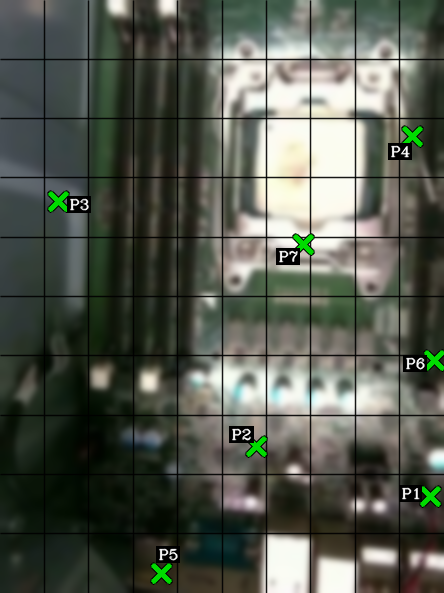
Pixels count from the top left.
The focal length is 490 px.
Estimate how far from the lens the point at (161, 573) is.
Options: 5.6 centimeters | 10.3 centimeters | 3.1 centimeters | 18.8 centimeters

18.8 centimeters

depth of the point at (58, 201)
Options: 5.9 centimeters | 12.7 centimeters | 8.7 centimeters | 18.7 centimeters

18.7 centimeters

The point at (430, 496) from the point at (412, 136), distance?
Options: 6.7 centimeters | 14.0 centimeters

14.0 centimeters

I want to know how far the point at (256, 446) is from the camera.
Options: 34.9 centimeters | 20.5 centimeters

20.5 centimeters

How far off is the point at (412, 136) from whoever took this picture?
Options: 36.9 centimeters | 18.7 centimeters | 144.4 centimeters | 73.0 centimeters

18.7 centimeters

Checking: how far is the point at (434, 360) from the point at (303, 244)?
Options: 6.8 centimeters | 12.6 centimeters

6.8 centimeters

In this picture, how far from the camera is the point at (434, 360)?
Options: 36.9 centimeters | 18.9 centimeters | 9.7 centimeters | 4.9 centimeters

18.9 centimeters

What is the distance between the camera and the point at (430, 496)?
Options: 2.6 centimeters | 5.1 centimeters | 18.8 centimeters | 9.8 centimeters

18.8 centimeters

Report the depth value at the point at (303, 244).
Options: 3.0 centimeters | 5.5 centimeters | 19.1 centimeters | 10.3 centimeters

19.1 centimeters

